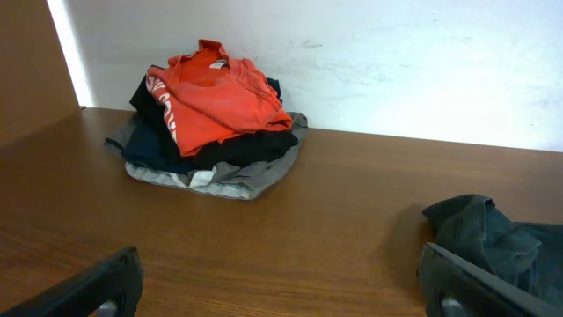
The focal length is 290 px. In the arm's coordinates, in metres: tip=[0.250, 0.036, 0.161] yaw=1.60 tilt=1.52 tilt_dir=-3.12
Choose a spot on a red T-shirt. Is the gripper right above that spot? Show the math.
Red T-shirt: at (220, 97)
Spot straight below the gripper: below the picture
Offset right in the picture ≈ -0.084 m
Offset up in the picture ≈ 0.319 m
Picture right, in the arm's axes = (cos(yaw), sin(yaw)) = (cos(1.60), sin(1.60)) = (-0.029, 1.000)
Picture up, in the arm's axes = (-sin(yaw), cos(yaw)) = (-1.000, -0.029)
Move = offset right × picture right + offset up × picture up = -0.084 × (-0.029, 1.000) + 0.319 × (-1.000, -0.029) = (-0.317, -0.093) m
Target = tip + move = (0.250, 0.036) + (-0.317, -0.093) = (-0.067, -0.057) m
Distance to move = √((-0.317)² + (-0.093)²) = 0.330 m
Lined up (within 0.02 m)? 0.330 ≥ 0.02, so no
